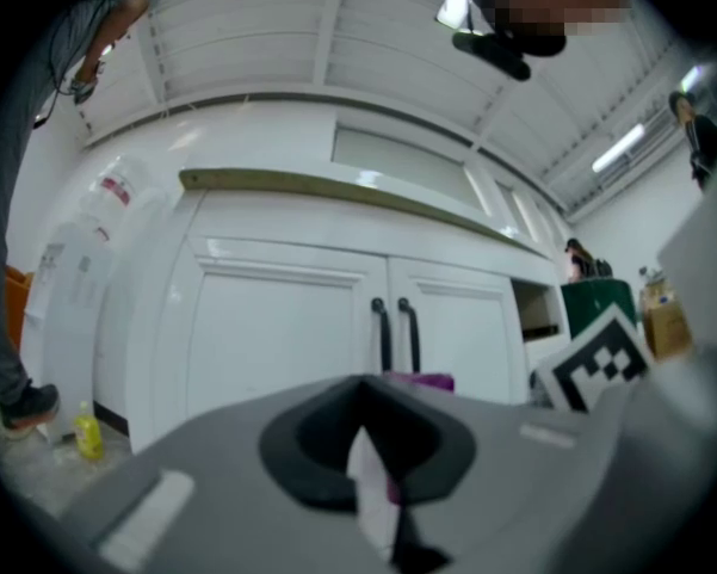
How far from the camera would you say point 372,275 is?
0.24m

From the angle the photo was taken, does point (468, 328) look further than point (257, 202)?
Yes

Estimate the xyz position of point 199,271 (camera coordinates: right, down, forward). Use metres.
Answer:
(-0.200, -0.019, 0.183)

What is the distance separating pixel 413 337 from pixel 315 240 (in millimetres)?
177

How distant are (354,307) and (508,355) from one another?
298 mm

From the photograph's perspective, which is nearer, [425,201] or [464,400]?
[464,400]

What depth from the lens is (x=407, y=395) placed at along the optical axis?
78 millimetres

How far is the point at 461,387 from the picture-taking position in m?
0.22

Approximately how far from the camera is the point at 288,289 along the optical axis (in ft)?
0.69

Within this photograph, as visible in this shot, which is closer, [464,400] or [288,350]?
[464,400]

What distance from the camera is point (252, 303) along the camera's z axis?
0.19 meters

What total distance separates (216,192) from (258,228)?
11.1 cm

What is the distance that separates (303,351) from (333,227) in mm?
171

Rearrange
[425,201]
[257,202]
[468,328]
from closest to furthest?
1. [257,202]
2. [468,328]
3. [425,201]

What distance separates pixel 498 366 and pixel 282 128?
180.4 cm

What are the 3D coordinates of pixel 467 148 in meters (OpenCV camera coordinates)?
(1.347, -1.730, 1.696)

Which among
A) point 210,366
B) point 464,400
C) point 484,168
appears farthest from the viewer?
point 484,168

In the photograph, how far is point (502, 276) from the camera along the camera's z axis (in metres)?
0.32

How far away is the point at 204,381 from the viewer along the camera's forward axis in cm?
14.9

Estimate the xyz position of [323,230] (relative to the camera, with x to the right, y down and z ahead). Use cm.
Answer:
(-4.9, -7.9, 24.4)

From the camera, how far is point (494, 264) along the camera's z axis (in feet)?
1.05

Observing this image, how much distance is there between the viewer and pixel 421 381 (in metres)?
0.14

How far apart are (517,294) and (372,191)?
0.45m
